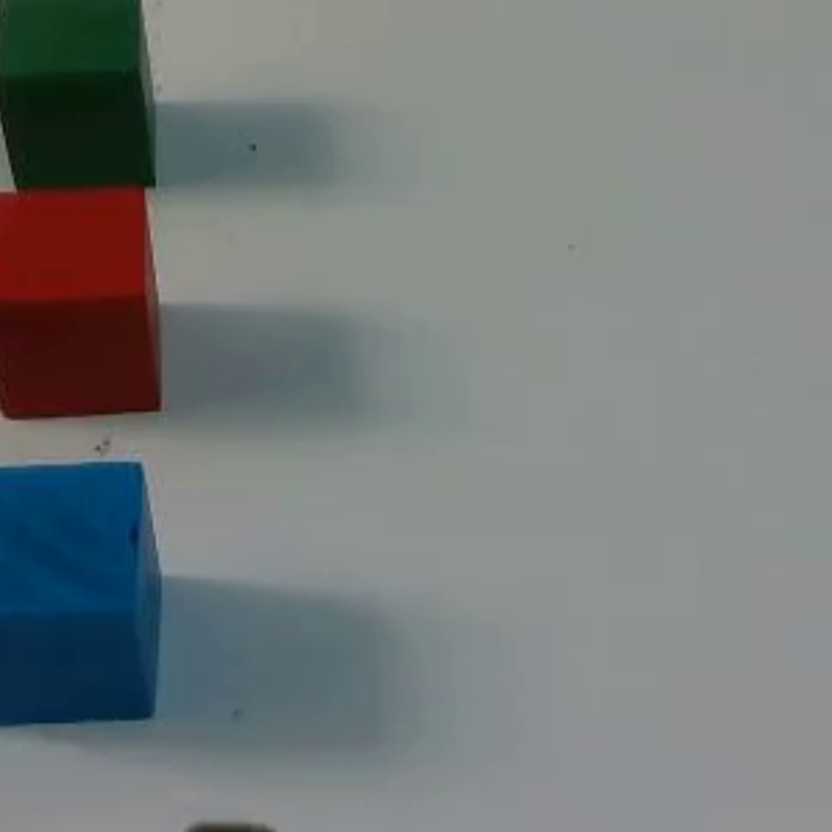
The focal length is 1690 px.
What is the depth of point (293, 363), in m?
0.542
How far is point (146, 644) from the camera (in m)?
0.437
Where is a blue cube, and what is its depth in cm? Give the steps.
Position in the image: (51, 563)
Opposite edges: (42, 465), (54, 721)
Size in pixels = √((54 - 42)² + (721 - 465)²) = 256 px
True size ≈ 6.7 cm
Distance = focal length · true size / size in pixels = 1690 · 6.7 / 256 = 44.2 cm
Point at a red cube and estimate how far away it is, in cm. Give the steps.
Position in the image: (62, 293)
Opposite edges: (63, 189), (71, 412)
Size in pixels = √((71 - 63)² + (412 - 189)²) = 223 px
True size ≈ 6.8 cm
Distance = focal length · true size / size in pixels = 1690 · 6.8 / 223 = 51.5 cm
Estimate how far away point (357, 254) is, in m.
0.577
